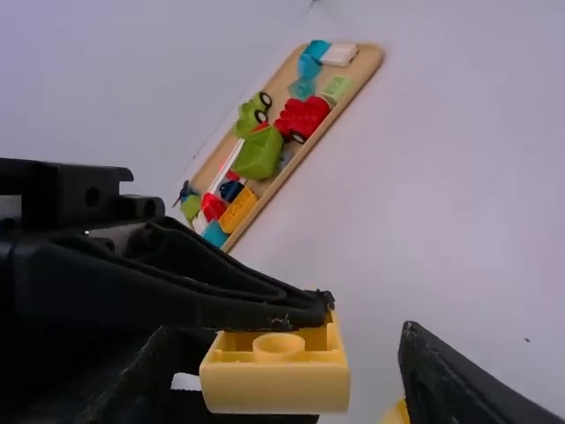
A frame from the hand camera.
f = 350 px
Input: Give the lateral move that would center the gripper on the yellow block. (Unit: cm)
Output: Left 0.2 cm
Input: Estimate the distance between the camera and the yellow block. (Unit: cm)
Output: Approx. 7.2 cm
